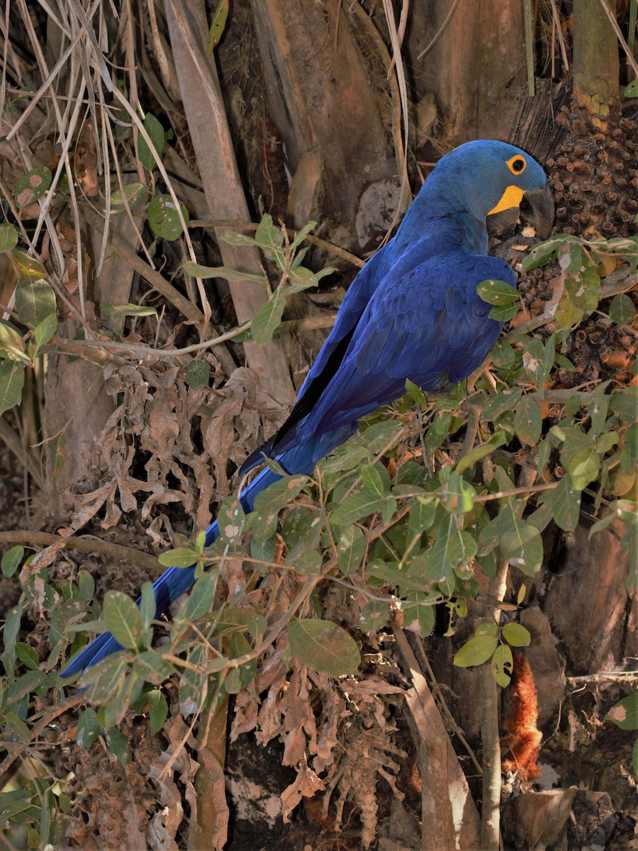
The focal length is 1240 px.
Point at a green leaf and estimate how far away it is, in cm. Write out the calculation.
Pixel: (220, 273)
Edge pixels: (182, 267), (267, 280)
Size in the image = √((267 − 182)² + (280 − 267)²) = 86 px
Real size ≈ 10.4 cm
Distance = focal length × real size / size in the image = 1240 × 10.4 / 86 = 150.0 cm
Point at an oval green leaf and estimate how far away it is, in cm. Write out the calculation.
Pixel: (324, 647)
Edge pixels: (288, 627), (358, 665)
Size in the image = √((358 − 288)² + (665 − 627)²) = 80 px
Real size ≈ 9.6 cm
Distance = focal length × real size / size in the image = 1240 × 9.6 / 80 = 148.8 cm
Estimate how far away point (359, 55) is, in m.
1.974
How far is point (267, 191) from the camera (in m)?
2.074
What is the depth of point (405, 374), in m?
1.705
